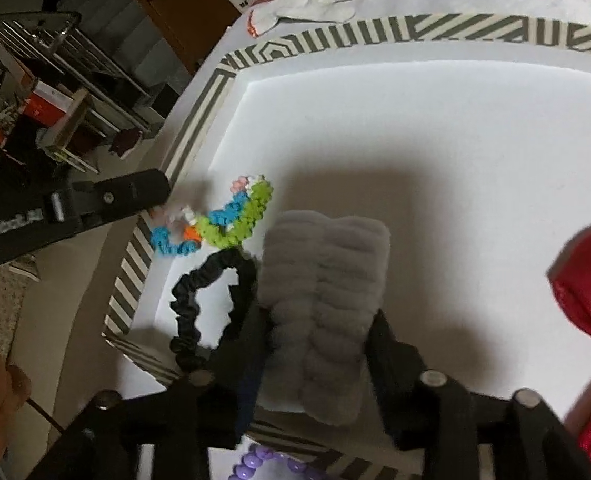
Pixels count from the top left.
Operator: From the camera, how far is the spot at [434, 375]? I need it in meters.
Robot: Seen from the camera, the spot at [434, 375] lies at a depth of 0.08 m.
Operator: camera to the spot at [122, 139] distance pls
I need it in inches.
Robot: The camera sees the spot at [122, 139] at a depth of 84 in.
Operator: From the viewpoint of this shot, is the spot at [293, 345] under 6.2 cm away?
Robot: No.
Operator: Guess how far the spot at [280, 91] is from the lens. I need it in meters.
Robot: The spot at [280, 91] appears at a camera distance of 0.22 m.
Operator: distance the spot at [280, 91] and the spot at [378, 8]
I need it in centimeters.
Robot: distance from the spot at [280, 91] to the spot at [378, 8] is roughly 13 cm
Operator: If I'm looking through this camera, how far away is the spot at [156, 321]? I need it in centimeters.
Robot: Along the camera's viewing axis, the spot at [156, 321] is 20 cm out.
